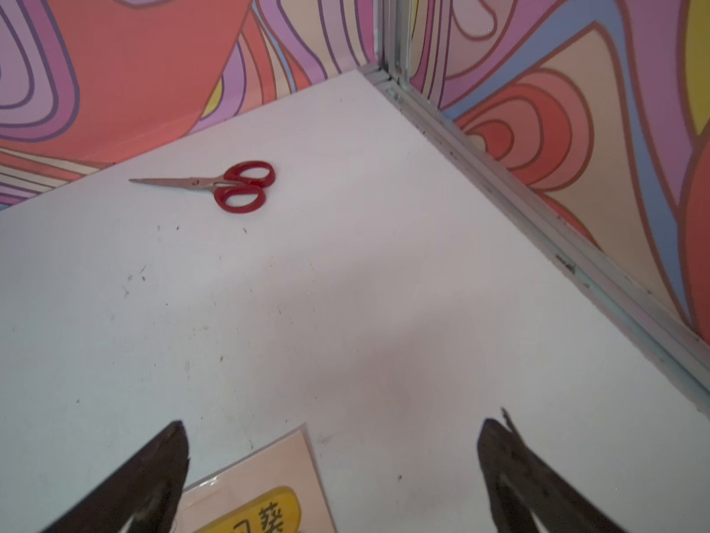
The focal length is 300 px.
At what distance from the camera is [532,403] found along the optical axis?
0.18m

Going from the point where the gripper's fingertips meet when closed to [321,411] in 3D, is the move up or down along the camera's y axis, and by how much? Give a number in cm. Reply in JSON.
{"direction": "down", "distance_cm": 3.6}

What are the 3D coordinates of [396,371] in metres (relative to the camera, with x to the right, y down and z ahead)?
(0.027, 0.065, 0.200)

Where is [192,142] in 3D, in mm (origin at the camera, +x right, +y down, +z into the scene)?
(-204, -145, 360)

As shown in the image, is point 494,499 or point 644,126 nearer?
point 494,499

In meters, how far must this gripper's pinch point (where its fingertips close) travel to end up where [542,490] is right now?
0.06

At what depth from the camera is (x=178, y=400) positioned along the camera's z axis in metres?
0.20

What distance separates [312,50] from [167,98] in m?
0.20

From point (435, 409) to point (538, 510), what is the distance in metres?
0.11

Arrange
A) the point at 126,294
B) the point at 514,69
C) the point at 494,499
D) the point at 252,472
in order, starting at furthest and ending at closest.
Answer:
the point at 514,69 → the point at 126,294 → the point at 252,472 → the point at 494,499

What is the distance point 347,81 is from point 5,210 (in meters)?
0.44

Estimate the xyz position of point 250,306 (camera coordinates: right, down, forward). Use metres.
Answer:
(-0.085, 0.030, 0.233)

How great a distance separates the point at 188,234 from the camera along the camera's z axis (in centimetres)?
27.9

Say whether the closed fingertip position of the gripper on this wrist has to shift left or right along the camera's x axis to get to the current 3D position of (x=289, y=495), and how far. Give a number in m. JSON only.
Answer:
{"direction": "left", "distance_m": 0.032}

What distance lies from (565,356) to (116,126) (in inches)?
20.06

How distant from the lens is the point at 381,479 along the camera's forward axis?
0.558 feet

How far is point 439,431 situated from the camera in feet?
0.59

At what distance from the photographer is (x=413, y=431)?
0.18 metres

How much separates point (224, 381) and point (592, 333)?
0.817 ft

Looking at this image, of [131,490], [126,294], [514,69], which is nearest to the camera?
[131,490]

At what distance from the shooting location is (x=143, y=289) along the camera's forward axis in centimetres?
25.0

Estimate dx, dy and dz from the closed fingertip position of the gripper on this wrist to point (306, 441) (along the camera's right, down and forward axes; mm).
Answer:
(-25, 50, 87)

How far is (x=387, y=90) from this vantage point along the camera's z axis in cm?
40.8

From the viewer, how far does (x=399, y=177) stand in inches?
11.66

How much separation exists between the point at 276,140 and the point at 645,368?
1.198ft

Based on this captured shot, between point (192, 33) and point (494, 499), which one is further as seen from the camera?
point (192, 33)
